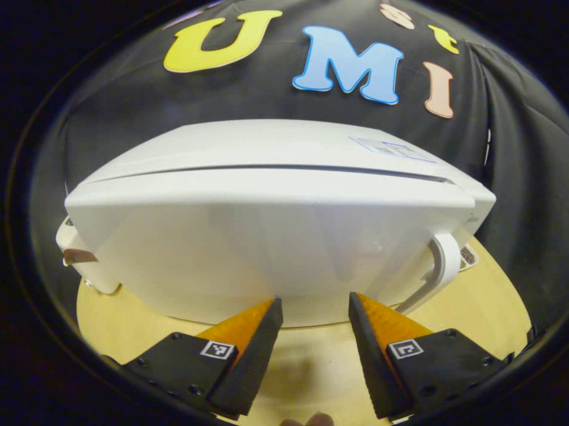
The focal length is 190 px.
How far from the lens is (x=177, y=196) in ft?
0.29

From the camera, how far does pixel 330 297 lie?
0.17 metres

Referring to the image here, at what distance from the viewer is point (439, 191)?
9.8cm

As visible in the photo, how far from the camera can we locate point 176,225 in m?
0.10

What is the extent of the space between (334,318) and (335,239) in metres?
0.18

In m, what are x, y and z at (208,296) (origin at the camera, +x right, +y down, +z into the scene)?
(-0.078, 0.091, 0.160)

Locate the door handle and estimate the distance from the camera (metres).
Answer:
[444, 266], 0.097 metres

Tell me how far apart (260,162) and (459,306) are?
46.0cm

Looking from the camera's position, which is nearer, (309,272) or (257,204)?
(257,204)

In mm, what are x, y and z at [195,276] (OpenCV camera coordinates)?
(-75, 58, 136)

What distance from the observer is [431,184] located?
10.5 centimetres

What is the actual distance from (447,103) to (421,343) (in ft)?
2.92

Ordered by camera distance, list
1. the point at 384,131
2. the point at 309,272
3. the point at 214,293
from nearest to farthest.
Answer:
the point at 309,272 < the point at 214,293 < the point at 384,131

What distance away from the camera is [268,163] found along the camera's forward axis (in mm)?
114

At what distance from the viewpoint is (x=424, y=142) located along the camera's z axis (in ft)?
1.73

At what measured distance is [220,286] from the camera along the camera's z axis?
0.473 ft

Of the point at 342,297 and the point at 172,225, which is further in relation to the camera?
the point at 342,297

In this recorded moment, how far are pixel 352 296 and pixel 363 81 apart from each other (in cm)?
64.3
